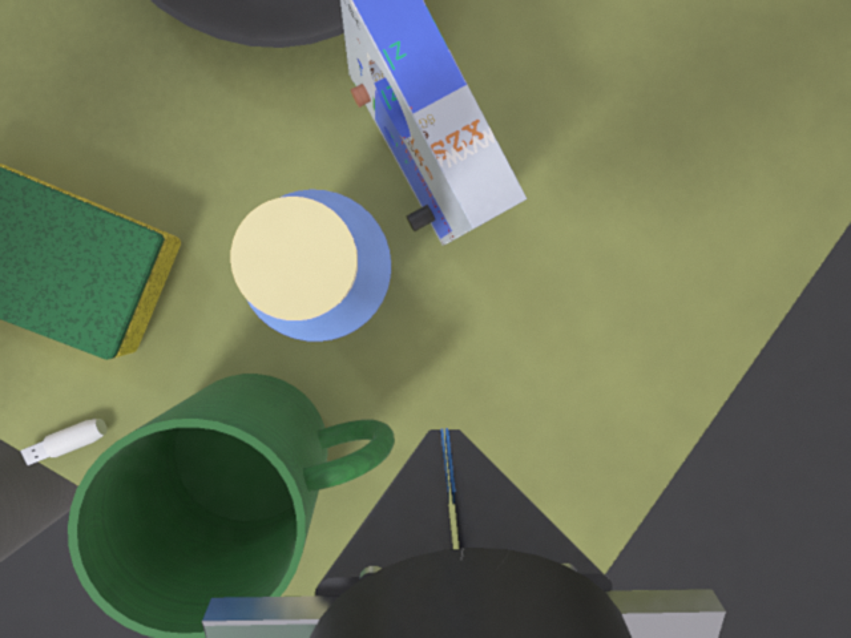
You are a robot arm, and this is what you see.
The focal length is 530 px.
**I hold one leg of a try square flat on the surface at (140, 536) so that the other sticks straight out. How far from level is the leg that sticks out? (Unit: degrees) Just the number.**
0

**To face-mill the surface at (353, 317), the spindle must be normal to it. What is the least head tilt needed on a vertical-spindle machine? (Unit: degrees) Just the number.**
69

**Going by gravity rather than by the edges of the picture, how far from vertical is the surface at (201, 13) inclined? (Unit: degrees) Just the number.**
42

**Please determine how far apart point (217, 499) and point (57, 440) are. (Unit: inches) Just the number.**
3.2

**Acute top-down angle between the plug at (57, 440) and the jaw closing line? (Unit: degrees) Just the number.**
21

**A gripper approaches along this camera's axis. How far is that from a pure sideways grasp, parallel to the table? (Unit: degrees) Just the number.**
83

